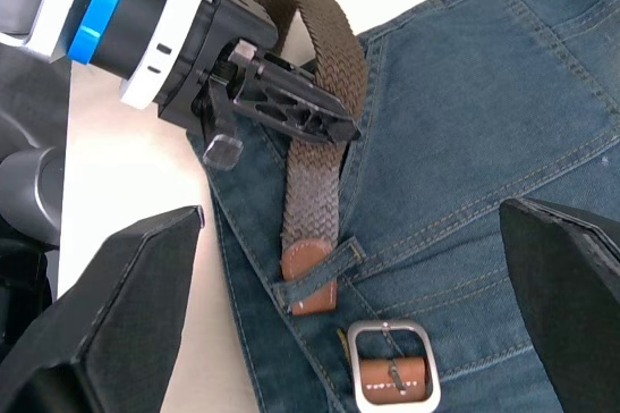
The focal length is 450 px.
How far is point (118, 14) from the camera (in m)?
0.169
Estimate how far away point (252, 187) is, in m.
0.267
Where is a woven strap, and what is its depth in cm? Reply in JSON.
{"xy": [340, 74], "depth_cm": 24.6}
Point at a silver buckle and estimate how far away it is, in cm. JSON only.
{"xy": [373, 411], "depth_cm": 20.3}
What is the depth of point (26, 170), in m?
0.308
